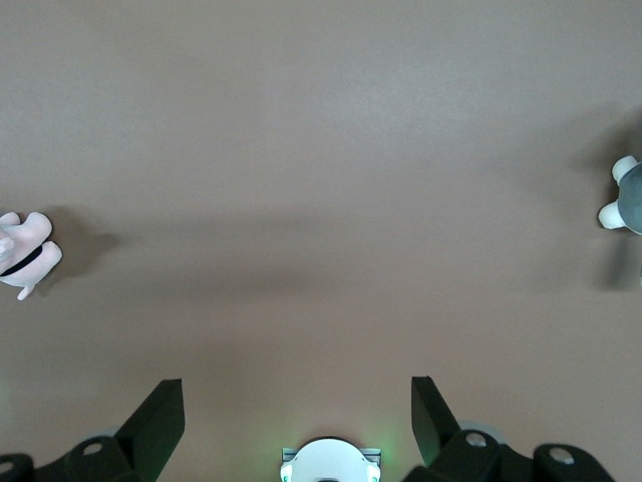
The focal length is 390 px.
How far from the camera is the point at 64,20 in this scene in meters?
0.574

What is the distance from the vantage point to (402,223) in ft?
2.054

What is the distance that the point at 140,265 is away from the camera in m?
0.662

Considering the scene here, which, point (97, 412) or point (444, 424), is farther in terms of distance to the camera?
point (97, 412)

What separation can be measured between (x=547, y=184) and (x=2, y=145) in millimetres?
871

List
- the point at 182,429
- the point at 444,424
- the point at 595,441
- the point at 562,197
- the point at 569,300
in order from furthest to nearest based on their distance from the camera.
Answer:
1. the point at 595,441
2. the point at 569,300
3. the point at 562,197
4. the point at 182,429
5. the point at 444,424

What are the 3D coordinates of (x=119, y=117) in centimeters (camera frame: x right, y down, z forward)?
(-32.0, -19.6, 60.5)

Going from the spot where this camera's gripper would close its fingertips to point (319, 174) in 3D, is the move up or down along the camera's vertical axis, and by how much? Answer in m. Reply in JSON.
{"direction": "up", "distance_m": 0.167}

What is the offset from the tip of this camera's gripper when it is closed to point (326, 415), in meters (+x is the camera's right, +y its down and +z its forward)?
(0.016, 0.260, 0.553)

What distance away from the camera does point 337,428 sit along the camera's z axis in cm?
72.3

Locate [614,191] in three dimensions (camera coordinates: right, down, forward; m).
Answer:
(0.454, -0.080, 0.600)

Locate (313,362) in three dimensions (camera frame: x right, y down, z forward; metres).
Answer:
(-0.018, 0.213, 0.691)

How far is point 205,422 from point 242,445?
84mm

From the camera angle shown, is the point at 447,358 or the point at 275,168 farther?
the point at 447,358

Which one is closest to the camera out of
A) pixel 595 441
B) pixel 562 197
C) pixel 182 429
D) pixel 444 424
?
pixel 444 424

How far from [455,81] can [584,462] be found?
57.8 cm

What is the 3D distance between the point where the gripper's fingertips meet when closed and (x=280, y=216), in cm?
48.3

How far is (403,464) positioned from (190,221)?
59.9cm

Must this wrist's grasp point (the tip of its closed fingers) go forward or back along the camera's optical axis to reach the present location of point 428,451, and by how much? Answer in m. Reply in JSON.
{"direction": "back", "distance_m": 0.039}

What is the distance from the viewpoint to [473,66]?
567 mm

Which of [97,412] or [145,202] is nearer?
[145,202]

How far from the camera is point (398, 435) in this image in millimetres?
721

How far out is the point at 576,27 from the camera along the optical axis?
54.9cm

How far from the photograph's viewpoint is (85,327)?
69.4 cm

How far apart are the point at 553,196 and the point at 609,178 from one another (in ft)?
0.286

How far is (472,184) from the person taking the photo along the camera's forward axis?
0.607 meters

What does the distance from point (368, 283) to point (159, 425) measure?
541 millimetres
